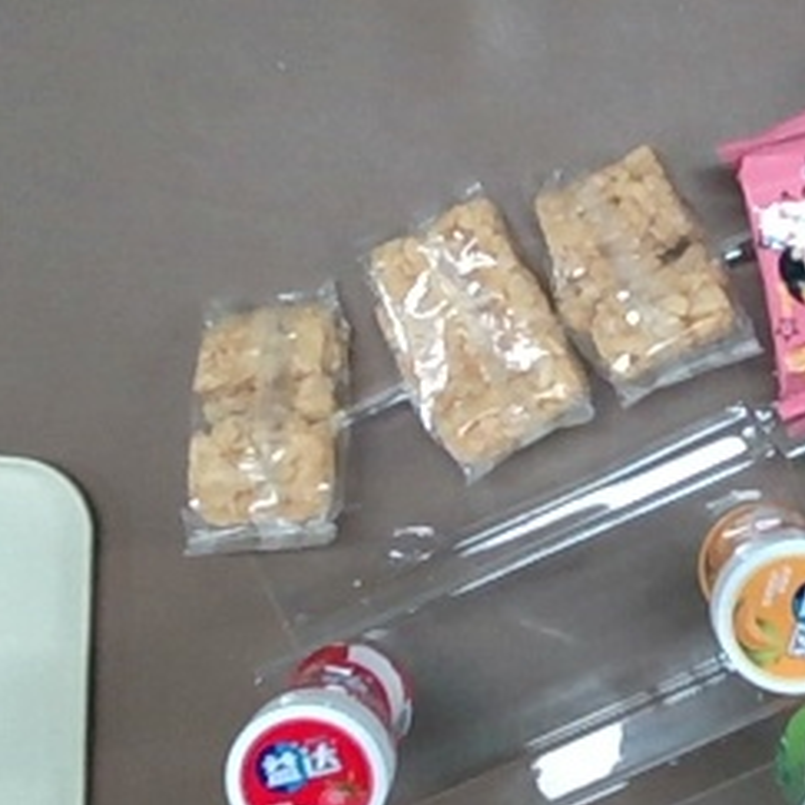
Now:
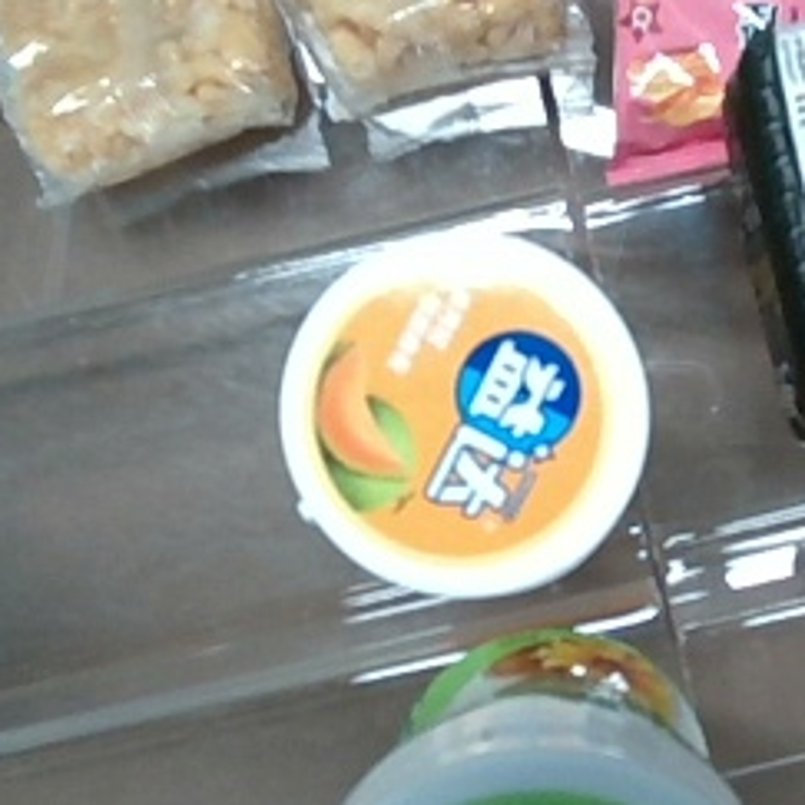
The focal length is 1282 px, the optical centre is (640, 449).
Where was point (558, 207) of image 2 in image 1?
[735, 404]
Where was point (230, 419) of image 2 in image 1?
[565, 562]
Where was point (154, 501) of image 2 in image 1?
[531, 617]
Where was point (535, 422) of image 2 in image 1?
out of view
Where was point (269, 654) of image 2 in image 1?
[614, 690]
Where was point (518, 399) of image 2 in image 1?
out of view
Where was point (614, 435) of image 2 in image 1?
out of view
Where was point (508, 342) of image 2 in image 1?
out of view
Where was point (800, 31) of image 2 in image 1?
out of view
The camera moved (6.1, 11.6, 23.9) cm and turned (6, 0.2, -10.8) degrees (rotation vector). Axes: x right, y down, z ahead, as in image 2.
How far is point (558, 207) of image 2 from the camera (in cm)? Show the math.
Match in image 1: (735, 404)
Lens distortion: small
With the camera's turn undone = (735, 404) rotated by (-6, -0.2, 10.8) degrees = (725, 556)
Shift in y = 556 − 207 = 349 px
Pixels from centre = 556 − 449 = 107 px
Depth = (focal length × move down − pixels from centre × move ahead) / shift = (1282 × 11.6 − 107 × 23.9) / 349 = (14871.2 − 2557.3) / 349 = 12313.9 / 349 = 35.3 cm
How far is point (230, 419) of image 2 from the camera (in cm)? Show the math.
Match in image 1: (565, 562)
Lens distortion: small
With the camera's turn undone = (565, 562) rotated by (-6, -0.2, 10.8) degrees = (527, 681)
Shift in x = 527 − 230 = 297 px
Pixels from centre = 527 − 640 = -113 px
Depth = (focal length × move right − pixels from centre × move ahead) / shift = (1282 × 6.1 − (-113) × 23.9) / 297 = (7820.2 − (-2700.7)) / 297 = 10520.9 / 297 = 35.4 cm
